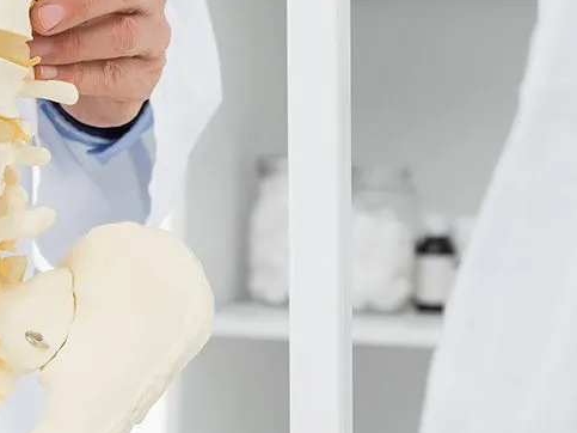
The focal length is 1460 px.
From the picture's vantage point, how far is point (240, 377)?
1.58 m

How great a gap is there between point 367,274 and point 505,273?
1195mm

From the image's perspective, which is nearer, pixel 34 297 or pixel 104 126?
pixel 34 297

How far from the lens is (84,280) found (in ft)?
1.66

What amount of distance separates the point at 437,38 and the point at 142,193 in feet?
3.33

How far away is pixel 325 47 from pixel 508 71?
128cm

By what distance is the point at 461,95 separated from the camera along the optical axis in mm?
1711

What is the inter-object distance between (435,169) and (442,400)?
1.39 meters

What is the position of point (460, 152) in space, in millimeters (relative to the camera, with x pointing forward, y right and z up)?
(1718, 196, 74)

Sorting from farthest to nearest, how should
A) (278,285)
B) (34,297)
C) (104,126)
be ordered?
(278,285) → (104,126) → (34,297)

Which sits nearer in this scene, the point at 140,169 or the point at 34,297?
the point at 34,297

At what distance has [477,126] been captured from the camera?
171 centimetres

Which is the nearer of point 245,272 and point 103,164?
point 103,164

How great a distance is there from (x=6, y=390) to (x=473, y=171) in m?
1.25

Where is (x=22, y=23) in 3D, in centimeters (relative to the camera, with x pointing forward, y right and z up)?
(48, -9, 6)

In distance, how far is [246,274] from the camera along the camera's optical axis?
1596 millimetres

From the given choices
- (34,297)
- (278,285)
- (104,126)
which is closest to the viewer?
(34,297)

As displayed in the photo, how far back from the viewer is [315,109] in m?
0.46

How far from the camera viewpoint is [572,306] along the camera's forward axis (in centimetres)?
31

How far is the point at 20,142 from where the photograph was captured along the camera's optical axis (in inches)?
19.2

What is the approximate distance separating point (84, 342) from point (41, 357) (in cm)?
2

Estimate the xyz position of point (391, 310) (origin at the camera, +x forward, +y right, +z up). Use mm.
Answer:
(1527, 104, -96)

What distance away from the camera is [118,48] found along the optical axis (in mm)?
585
